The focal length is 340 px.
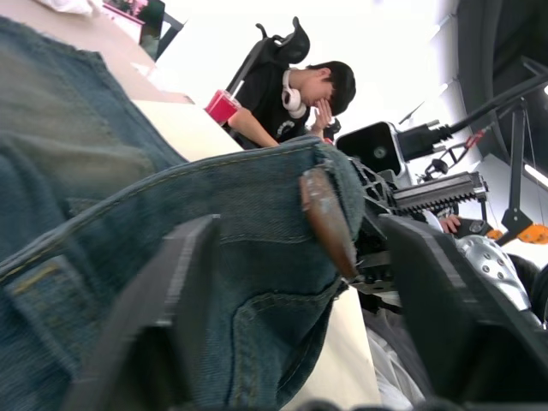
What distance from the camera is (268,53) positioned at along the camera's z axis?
1.211 meters

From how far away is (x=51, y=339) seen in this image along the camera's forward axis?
108 millimetres

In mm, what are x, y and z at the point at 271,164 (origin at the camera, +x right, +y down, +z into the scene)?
(-1, -15, 130)

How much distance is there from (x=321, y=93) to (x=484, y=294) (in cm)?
122.8

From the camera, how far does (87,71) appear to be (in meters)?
0.344

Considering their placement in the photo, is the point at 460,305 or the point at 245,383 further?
the point at 245,383

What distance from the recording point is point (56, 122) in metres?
0.235

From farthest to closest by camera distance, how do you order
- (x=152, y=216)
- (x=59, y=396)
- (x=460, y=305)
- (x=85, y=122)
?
1. (x=85, y=122)
2. (x=152, y=216)
3. (x=59, y=396)
4. (x=460, y=305)

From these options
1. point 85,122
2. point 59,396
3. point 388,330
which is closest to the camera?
point 59,396

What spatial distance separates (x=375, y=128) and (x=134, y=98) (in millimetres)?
305

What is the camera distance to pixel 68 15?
1.444 ft

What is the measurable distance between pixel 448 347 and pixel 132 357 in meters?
0.058

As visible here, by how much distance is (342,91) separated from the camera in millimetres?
1184

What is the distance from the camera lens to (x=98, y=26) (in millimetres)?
511

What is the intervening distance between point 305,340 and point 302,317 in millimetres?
21

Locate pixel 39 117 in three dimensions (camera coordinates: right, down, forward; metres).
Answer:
(-0.157, -0.058, 0.224)

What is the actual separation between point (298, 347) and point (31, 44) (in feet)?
1.089

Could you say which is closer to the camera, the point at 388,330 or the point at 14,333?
the point at 14,333

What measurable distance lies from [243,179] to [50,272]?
0.075 metres

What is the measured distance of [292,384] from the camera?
0.567 ft

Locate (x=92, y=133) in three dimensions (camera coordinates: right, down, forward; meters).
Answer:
(-0.141, -0.055, 0.260)

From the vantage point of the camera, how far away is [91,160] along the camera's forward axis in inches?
8.85

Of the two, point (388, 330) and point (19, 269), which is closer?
point (19, 269)
